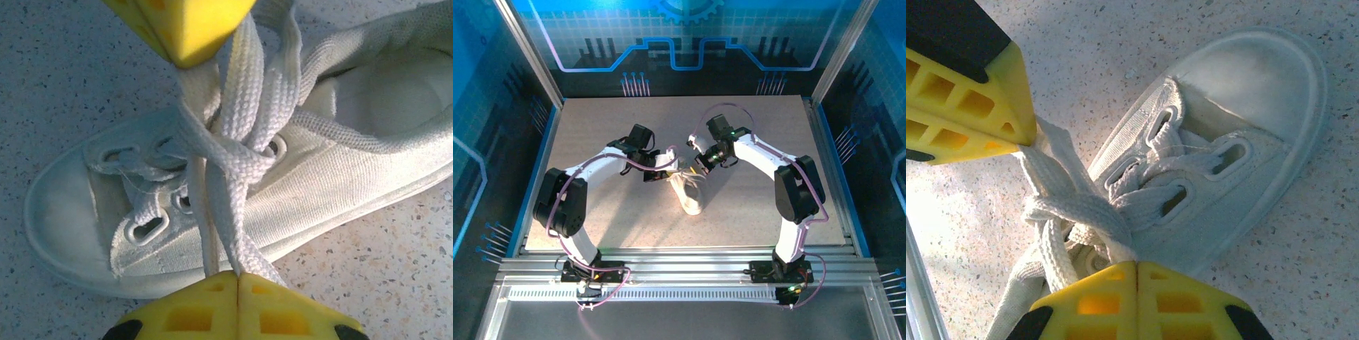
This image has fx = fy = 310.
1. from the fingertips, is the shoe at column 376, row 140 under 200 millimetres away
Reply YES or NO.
YES.
